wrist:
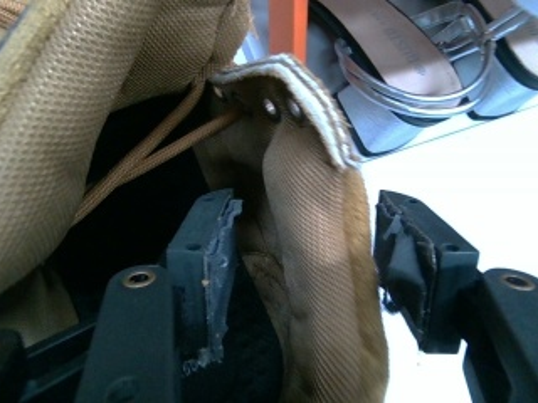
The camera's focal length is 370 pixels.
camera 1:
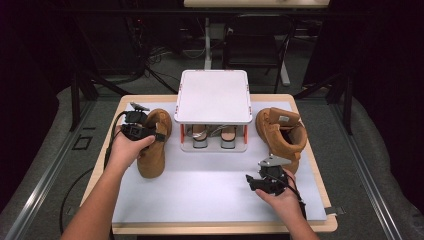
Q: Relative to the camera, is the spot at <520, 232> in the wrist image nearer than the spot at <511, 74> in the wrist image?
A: no
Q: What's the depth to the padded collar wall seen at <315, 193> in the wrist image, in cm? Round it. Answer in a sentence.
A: That's 8 cm.
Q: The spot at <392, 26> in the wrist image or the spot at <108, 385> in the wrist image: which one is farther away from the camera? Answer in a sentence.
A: The spot at <392, 26> in the wrist image is the farther one.
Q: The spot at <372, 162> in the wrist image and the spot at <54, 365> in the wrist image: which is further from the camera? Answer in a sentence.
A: The spot at <372, 162> in the wrist image is farther.
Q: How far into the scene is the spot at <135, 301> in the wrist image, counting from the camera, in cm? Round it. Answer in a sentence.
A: It's 6 cm away.
